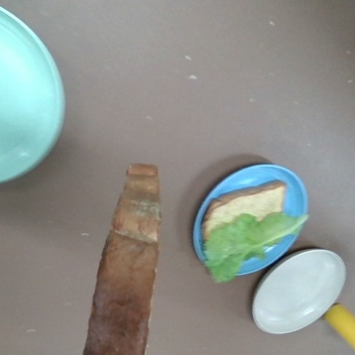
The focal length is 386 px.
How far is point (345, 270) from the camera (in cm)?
74.8
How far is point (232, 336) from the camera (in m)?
0.784
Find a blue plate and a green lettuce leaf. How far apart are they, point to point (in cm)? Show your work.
Blue plate: at (292, 182), depth ≈ 60.6 cm
Green lettuce leaf: at (243, 245), depth ≈ 60.6 cm
Offset in the image plane ≈ 12.7 cm
Depth offset = 60.6 − 60.6 = 0.0 cm
Distance = √(offset in the image plane² + depth offset²) = √(12.7² + 0.0²) = 12.7 cm
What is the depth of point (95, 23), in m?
0.434
